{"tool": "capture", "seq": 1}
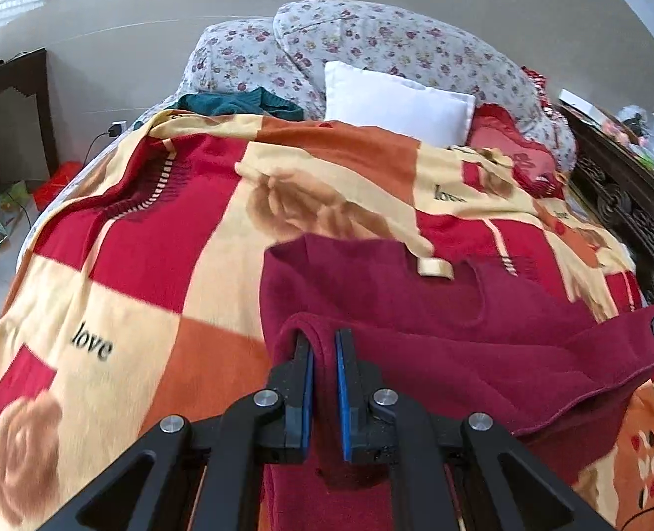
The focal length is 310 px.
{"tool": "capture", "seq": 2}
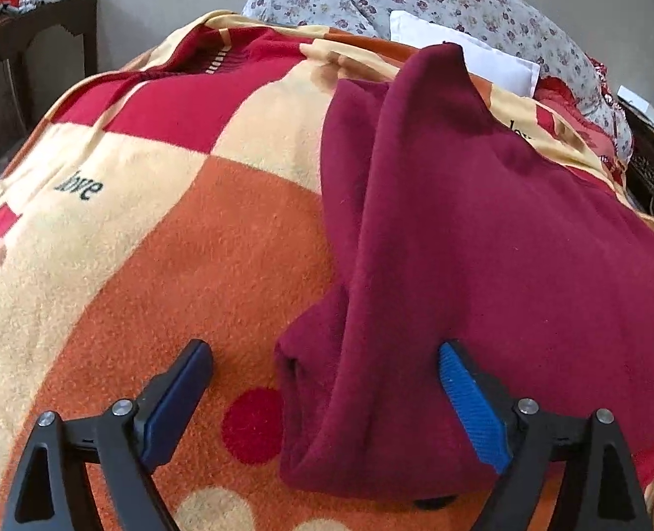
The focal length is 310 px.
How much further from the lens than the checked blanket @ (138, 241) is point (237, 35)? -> Around 16.4 centimetres.
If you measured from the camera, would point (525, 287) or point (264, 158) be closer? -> Point (525, 287).
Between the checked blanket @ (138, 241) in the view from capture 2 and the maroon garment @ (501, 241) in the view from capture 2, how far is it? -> Around 17.4 centimetres.
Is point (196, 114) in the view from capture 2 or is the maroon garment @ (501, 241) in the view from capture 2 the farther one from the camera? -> Point (196, 114) in the view from capture 2.
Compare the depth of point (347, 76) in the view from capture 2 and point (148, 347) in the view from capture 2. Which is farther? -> Point (347, 76) in the view from capture 2.
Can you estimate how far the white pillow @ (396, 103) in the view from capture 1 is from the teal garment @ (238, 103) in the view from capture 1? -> Around 37.3 centimetres.
